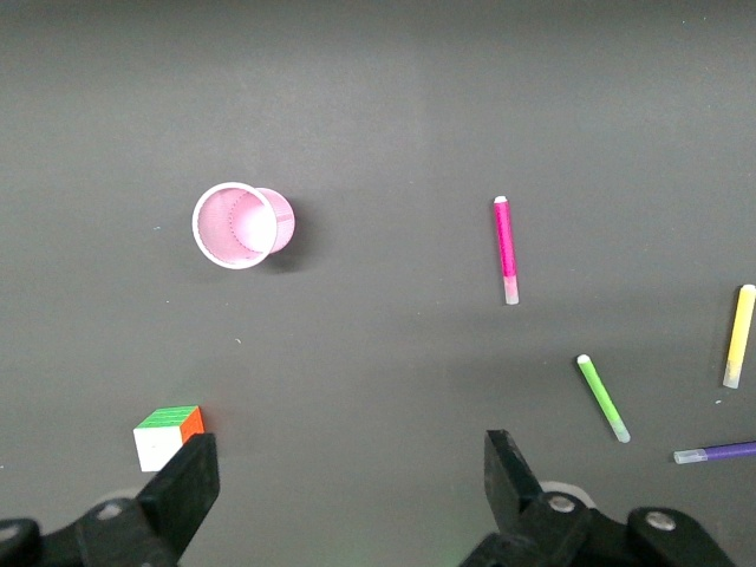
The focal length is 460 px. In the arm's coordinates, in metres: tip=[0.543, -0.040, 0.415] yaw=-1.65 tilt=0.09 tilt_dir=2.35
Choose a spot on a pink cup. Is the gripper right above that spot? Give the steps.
Pink cup: at (241, 226)
Going straight down, the gripper lands at: (393, 286)
Offset right in the image ≈ -0.179 m
Offset up in the image ≈ 0.078 m
Image right, in the arm's axes = (cos(yaw), sin(yaw)) = (cos(-1.65), sin(-1.65)) = (-0.079, -0.997)
Image up, in the arm's axes = (-sin(yaw), cos(yaw)) = (0.997, -0.079)
Move = offset right * image right + offset up * image up = -0.179 * (-0.079, -0.997) + 0.078 * (0.997, -0.079) = (0.092, 0.172) m
Target = tip + move = (0.543, -0.040) + (0.092, 0.172) = (0.635, 0.132) m
Distance to move = sqrt(0.092^2 + 0.172^2) = 0.195 m
Lined up (within 0.02 m)? 0.195 >= 0.02, so no
